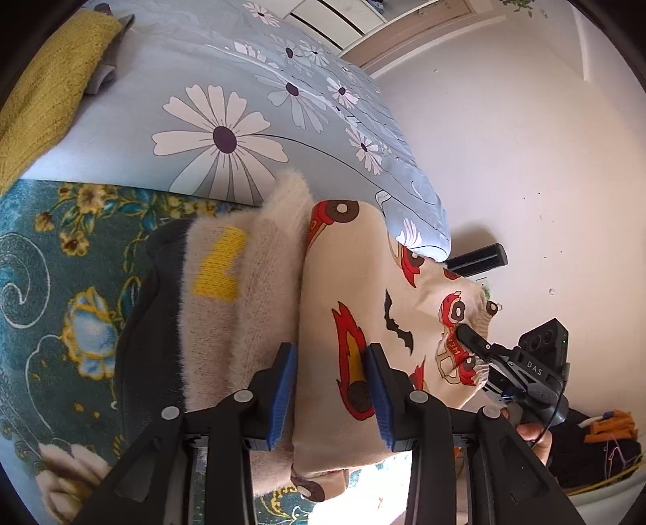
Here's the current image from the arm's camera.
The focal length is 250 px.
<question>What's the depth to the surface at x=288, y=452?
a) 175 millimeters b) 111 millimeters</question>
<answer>b</answer>
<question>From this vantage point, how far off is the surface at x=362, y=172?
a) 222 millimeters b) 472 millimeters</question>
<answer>b</answer>
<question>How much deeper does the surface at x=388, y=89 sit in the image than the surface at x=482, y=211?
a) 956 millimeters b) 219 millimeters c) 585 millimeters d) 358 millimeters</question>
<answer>c</answer>
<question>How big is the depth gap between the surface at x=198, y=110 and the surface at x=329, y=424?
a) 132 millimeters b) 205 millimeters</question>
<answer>a</answer>
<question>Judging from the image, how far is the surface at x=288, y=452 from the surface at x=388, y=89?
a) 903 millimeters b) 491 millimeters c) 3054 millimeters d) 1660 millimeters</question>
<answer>c</answer>
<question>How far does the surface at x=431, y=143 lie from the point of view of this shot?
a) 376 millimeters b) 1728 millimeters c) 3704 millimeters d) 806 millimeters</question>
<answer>b</answer>
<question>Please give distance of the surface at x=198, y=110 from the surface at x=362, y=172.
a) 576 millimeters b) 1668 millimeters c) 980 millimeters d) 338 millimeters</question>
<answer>d</answer>
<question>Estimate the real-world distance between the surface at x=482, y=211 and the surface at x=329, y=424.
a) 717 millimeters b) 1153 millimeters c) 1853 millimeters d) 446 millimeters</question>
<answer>c</answer>
